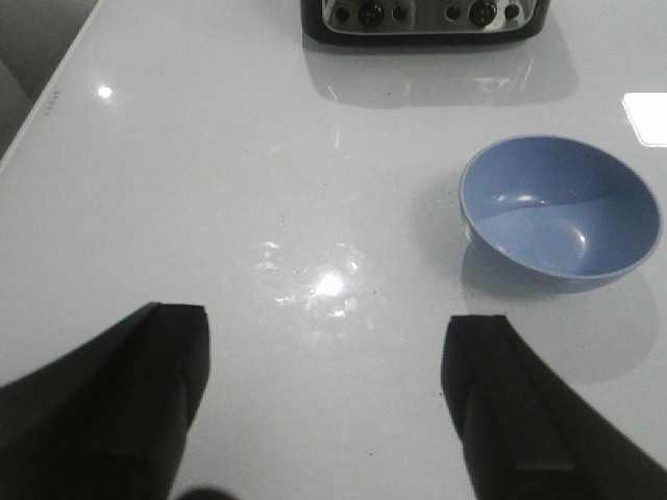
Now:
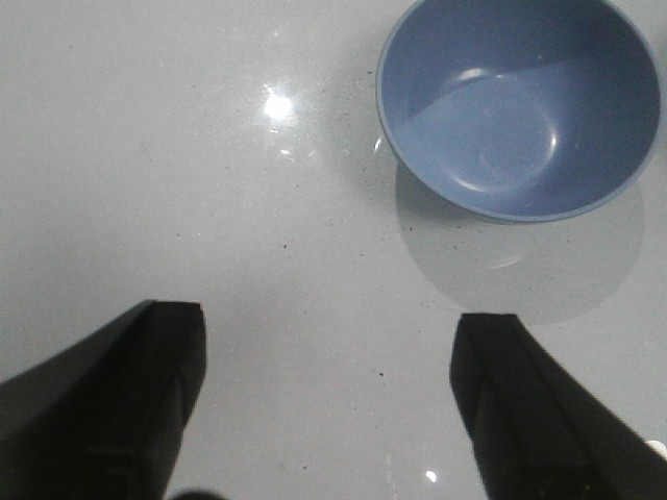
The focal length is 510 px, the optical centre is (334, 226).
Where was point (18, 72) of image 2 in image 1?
[205, 162]
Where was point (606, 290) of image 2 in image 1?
[627, 361]
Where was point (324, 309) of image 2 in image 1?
[400, 341]
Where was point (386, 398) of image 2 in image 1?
[443, 413]
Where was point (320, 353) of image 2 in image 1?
[393, 371]
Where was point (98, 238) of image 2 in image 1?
[240, 268]
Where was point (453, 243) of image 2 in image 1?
[505, 310]
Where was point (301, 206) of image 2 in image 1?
[390, 269]
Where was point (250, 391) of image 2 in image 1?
[335, 390]
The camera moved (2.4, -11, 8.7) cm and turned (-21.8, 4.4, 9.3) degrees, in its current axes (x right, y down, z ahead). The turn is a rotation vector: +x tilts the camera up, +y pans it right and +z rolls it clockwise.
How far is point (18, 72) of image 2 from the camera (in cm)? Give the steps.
Match in image 1: (205, 162)
Lens distortion: small
Without the rotation = (205, 162) rotated by (21.8, -4.4, -9.3) degrees = (115, -30)
Parallax in y = -30 - 72 = -102 px
Pixels from centre = -30 - 226 = -256 px
Depth = (focal length * move down - pixels from centre * move ahead) / parallax = (510 * (-11) - (-256) * 8.7) / (-102) = (-5610 - (-2227.2)) / (-102) = -3382.8 / (-102) = 33.2 cm
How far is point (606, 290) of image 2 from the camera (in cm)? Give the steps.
Match in image 1: (627, 361)
Lens distortion: small
Without the rotation = (627, 361) rotated by (21.8, -4.4, -9.3) degrees = (576, 119)
Parallax in y = 119 - 290 = -171 px
Pixels from centre = 119 - 226 = -107 px
Depth = (focal length * move down - pixels from centre * move ahead) / parallax = (510 * (-11) - (-107) * 8.7) / (-171) = (-5610 - (-930.9)) / (-171) = -4679.1 / (-171) = 27.4 cm
